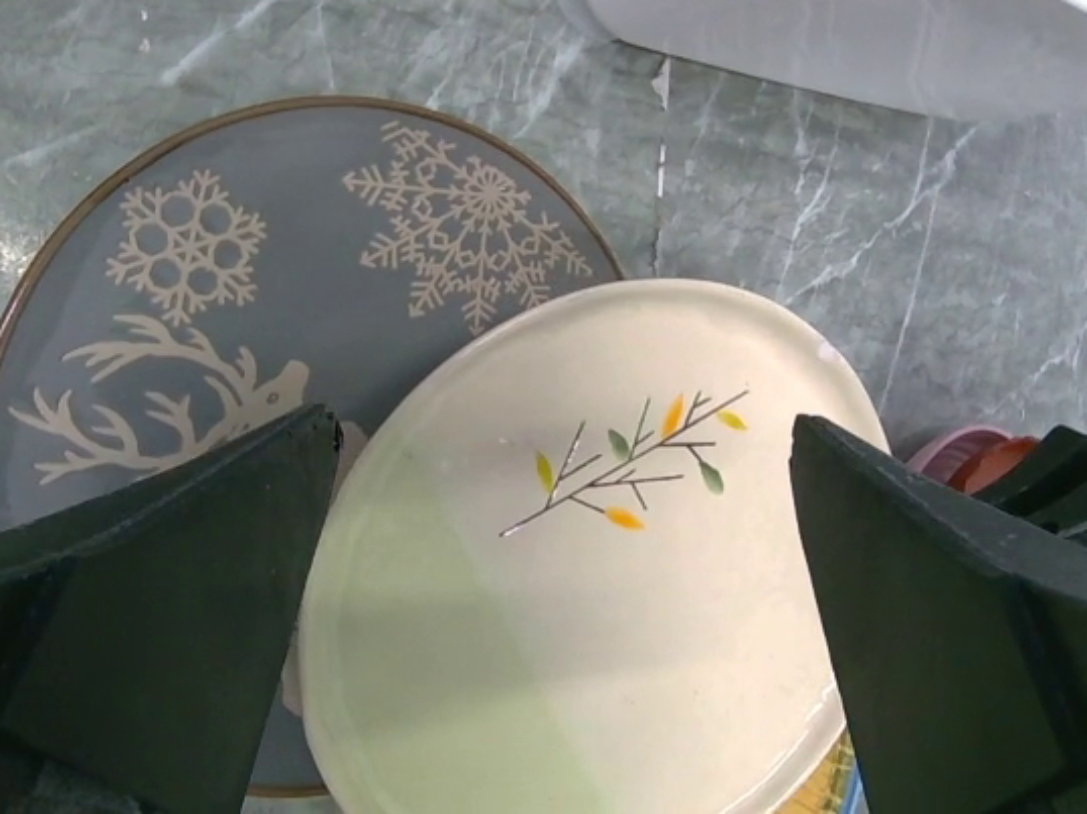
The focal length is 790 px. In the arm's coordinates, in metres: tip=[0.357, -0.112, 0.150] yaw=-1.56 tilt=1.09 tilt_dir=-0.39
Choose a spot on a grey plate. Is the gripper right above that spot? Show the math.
Grey plate: at (215, 291)
Where the gripper would land: (394, 414)
Offset right in the picture ≈ -0.039 m
Offset up in the picture ≈ 0.033 m
Picture right, in the arm's axes = (cos(yaw), sin(yaw)) = (cos(-1.56), sin(-1.56)) = (0.011, -1.000)
Picture up, in the arm's axes = (-sin(yaw), cos(yaw)) = (1.000, 0.011)
Move = offset right * picture right + offset up * picture up = -0.039 * (0.011, -1.000) + 0.033 * (1.000, 0.011) = (0.033, 0.039) m
Goal = tip + move = (0.357, -0.112) + (0.033, 0.039) = (0.390, -0.073) m
Distance to move = sqrt(0.033^2 + 0.039^2) = 0.051 m
Lined up (within 0.02 m)? 0.051 >= 0.02, so no
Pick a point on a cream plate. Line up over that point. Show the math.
Cream plate: at (597, 552)
Where the gripper would land: (394, 414)
Offset right in the picture ≈ 0.071 m
Offset up in the picture ≈ -0.045 m
Picture right, in the arm's axes = (cos(yaw), sin(yaw)) = (cos(-1.56), sin(-1.56)) = (0.011, -1.000)
Picture up, in the arm's axes = (-sin(yaw), cos(yaw)) = (1.000, 0.011)
Move = offset right * picture right + offset up * picture up = 0.071 * (0.011, -1.000) + (-0.045) * (1.000, 0.011) = (-0.044, -0.071) m
Goal = tip + move = (0.357, -0.112) + (-0.044, -0.071) = (0.313, -0.183) m
Distance to move = sqrt((-0.044)^2 + (-0.071)^2) = 0.084 m
Lined up before moving (within 0.02 m)? 0.084 >= 0.02, so no
